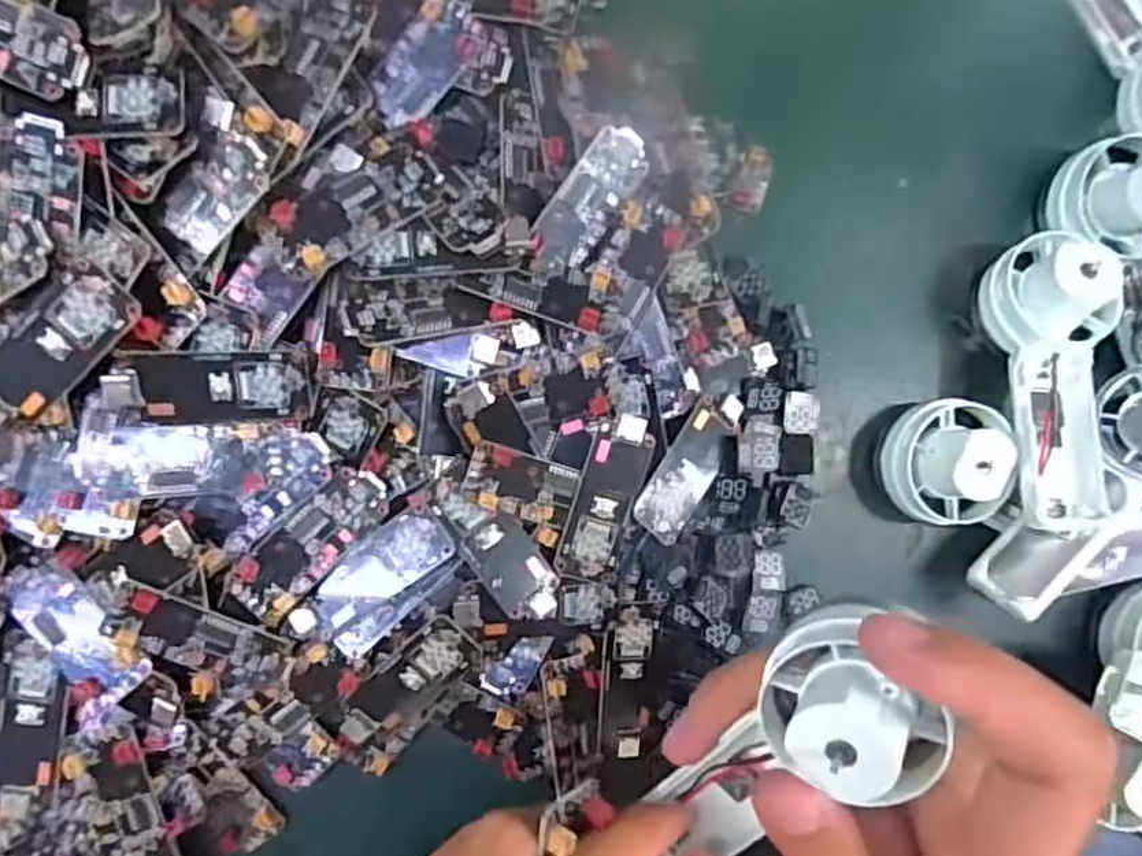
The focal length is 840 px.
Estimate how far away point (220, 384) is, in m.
0.221
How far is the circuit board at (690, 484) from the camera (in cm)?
26.3
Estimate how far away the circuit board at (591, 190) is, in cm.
24.8
